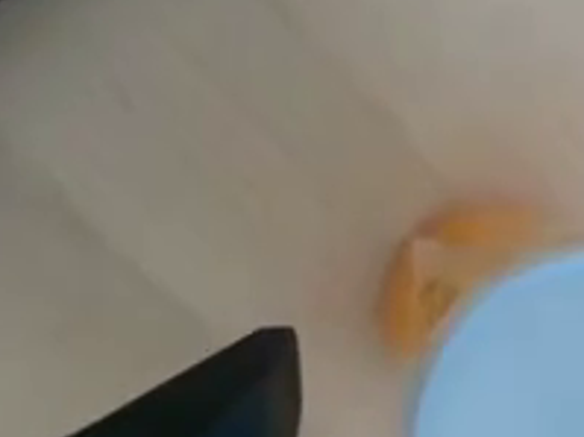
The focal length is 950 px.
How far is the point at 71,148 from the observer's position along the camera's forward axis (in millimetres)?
169

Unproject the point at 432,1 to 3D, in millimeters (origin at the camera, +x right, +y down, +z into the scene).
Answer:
(25, -38, 165)

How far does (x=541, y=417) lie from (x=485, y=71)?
81 mm

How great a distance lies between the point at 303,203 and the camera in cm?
17.1

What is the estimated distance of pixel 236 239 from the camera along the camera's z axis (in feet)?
0.563

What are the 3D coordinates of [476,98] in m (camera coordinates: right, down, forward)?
(0.033, -0.021, 0.168)

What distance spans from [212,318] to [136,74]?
43 mm

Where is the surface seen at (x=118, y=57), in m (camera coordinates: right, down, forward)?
(-0.027, -0.027, 0.166)

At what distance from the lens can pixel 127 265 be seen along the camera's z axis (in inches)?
6.78

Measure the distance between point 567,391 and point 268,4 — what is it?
0.090m

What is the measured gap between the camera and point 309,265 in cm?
17.2

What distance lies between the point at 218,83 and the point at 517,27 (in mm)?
53

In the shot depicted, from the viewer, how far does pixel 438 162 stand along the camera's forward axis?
0.557ft

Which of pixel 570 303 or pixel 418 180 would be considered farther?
pixel 418 180

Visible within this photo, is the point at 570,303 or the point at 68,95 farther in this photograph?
the point at 68,95

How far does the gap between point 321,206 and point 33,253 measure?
0.048 m

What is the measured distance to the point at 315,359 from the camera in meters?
0.175

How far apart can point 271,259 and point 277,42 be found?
0.037 metres

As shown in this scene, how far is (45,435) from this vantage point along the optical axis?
177 millimetres

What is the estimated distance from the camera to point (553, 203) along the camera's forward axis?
171 mm
